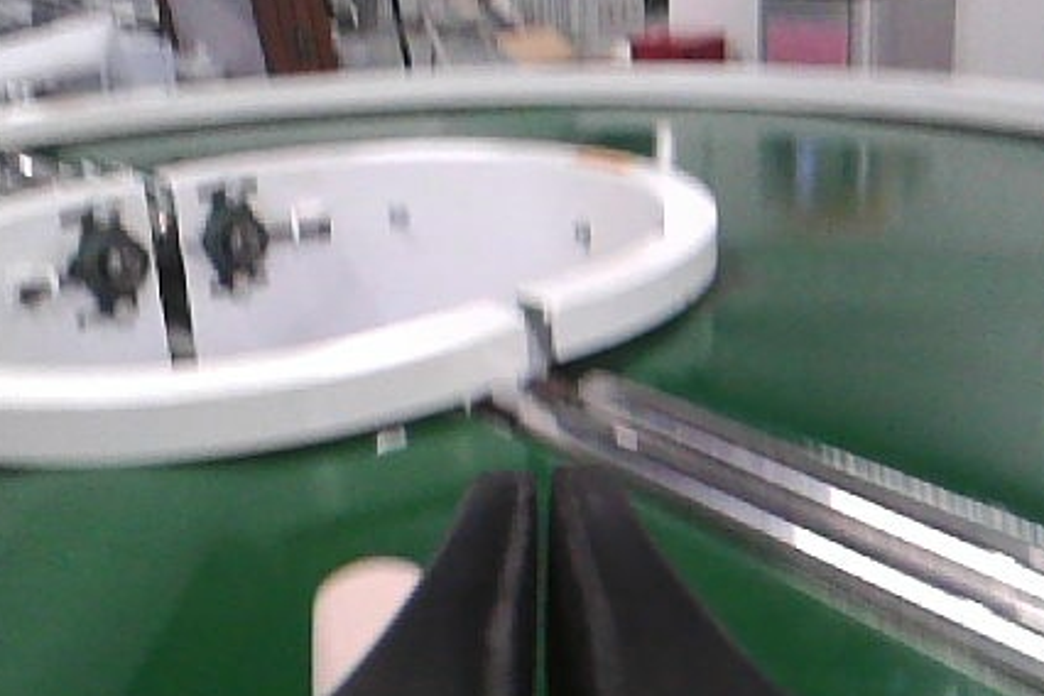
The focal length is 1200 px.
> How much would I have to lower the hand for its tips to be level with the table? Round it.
Roughly 0.21 meters
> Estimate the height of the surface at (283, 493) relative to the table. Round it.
Roughly 0.00 meters
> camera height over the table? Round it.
Roughly 0.27 meters
